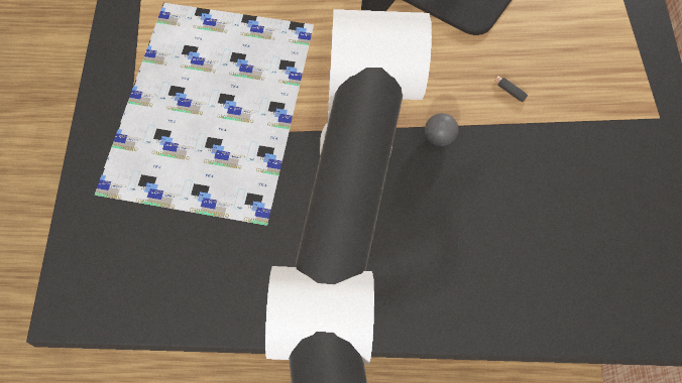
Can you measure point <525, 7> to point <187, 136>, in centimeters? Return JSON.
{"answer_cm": 48.7}

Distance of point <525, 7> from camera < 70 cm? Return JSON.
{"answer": false}

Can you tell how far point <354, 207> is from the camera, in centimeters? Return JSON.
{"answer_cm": 44.8}

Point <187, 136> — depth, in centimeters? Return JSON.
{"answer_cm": 79.5}

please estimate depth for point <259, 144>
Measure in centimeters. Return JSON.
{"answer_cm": 79.4}

